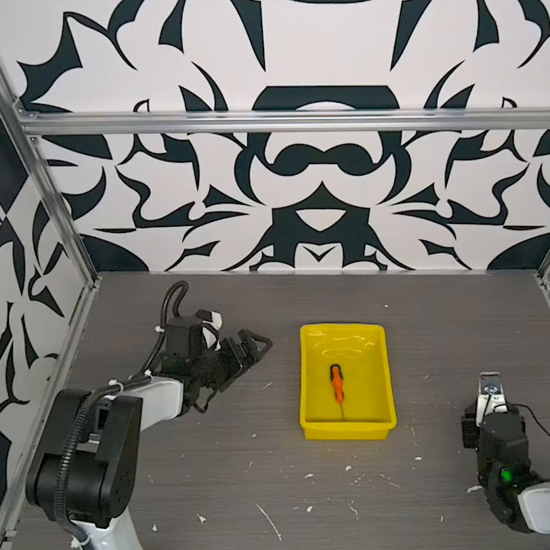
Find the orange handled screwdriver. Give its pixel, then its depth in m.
(335, 370), 1.024 m
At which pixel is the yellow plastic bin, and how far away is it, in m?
(361, 351), 1.081 m
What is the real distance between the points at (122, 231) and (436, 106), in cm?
77.1
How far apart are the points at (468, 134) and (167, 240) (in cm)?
73.3
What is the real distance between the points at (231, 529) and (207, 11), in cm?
89.0
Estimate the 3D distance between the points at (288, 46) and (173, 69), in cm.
21.6
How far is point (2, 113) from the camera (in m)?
0.924
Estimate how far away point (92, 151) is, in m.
1.023
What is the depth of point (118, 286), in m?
1.237
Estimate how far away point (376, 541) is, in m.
0.835
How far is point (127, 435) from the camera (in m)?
0.507
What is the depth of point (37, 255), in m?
1.058
